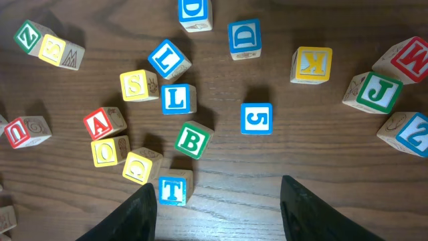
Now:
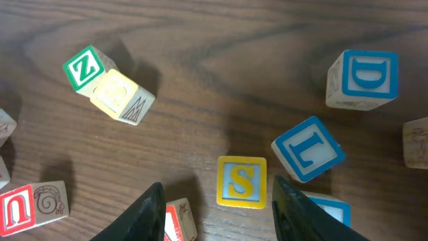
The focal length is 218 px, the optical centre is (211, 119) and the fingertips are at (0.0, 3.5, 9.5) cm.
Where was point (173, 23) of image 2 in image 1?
out of view
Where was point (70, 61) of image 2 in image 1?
[17, 34]
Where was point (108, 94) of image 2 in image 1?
[49, 51]
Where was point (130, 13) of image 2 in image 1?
out of view
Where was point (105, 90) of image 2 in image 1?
[46, 48]
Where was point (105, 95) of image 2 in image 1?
[47, 52]
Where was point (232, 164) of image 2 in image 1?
[127, 76]
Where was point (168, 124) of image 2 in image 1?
[97, 65]
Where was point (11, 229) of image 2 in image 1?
[17, 143]
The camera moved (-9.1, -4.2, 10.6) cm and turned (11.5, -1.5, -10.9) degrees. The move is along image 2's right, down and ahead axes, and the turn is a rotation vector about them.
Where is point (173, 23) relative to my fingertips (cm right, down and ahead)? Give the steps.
Match in image 1: out of view, so can't triangulate
Depth by eye ~ 19.9 cm
Right of the camera = (x - centre x) * depth / focal length = (173 - 211) * 19.9 / 218 = -3.5 cm
Down from the camera = (y - centre y) * depth / focal length = (23 - 119) * 19.9 / 218 = -8.8 cm
Offset = (right, down, depth) - fingertips = (-3.5, -8.8, 19.9) - (0.0, 3.5, 9.5) = (-3.5, -12.3, 10.4) cm
If I closed now, would that point be between the fingertips? no
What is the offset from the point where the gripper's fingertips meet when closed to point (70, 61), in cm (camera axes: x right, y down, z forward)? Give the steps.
Match in image 1: (17, 34)
Lens distortion: small
Corrected for the turn = (17, 34) rotated by (-11.5, 1.5, 10.9) degrees = (53, 52)
Shift in x = 53 - 70 = -17 px
Pixels from centre = 53 - 211 = -158 px
Depth = (focal length * move right - pixels from centre * move ahead) / shift = (218 * (-9.1) - (-158) * 10.6) / (-17) = (-1983.8 - (-1674.8)) / (-17) = -309 / (-17) = 18.2 cm
Right of the camera = (x - centre x) * depth / focal length = (70 - 211) * 18.2 / 218 = -11.8 cm
Down from the camera = (y - centre y) * depth / focal length = (61 - 119) * 18.2 / 218 = -4.8 cm
Offset = (right, down, depth) - fingertips = (-11.8, -4.8, 18.2) - (0.0, 3.5, 9.5) = (-11.8, -8.3, 8.7) cm
If I closed now, would that point be between the fingertips? no
